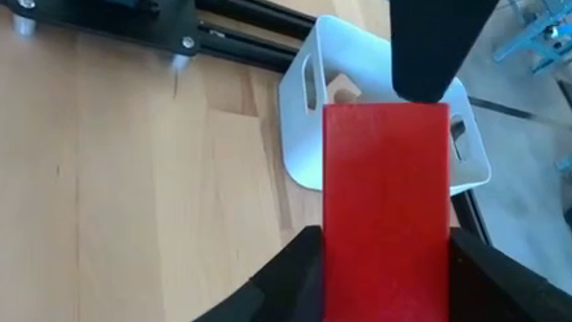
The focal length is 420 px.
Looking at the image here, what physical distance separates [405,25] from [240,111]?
0.977 feet

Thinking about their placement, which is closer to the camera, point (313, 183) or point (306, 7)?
point (313, 183)

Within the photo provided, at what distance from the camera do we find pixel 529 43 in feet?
9.828

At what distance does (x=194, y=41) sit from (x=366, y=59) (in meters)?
0.165

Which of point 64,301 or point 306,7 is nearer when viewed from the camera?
point 64,301

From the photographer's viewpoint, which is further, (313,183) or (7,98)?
(313,183)

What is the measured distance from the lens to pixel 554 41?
125.88 inches

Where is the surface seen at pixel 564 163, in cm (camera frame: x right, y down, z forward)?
(196.1, 1.3, 274.6)

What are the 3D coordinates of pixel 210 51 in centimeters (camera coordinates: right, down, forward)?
(-6.6, -9.7, 39.2)

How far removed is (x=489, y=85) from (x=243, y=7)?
2.758 m

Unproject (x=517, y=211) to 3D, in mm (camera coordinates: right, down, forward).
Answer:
(1280, 278, 2176)

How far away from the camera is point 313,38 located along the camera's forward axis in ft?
1.186

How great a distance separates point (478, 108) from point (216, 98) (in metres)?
2.493

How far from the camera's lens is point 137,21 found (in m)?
0.339

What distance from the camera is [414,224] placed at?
0.096 m

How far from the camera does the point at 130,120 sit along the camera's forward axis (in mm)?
325

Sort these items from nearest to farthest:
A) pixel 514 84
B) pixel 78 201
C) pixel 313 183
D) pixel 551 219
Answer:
1. pixel 78 201
2. pixel 313 183
3. pixel 551 219
4. pixel 514 84

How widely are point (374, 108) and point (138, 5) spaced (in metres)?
0.293

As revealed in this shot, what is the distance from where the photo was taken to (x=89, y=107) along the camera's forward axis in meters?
0.314

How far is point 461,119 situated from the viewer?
0.444 m

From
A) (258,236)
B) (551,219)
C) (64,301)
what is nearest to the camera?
(64,301)

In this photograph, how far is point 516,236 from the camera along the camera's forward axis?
2.056m

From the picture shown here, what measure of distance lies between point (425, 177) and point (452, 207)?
42.0 centimetres
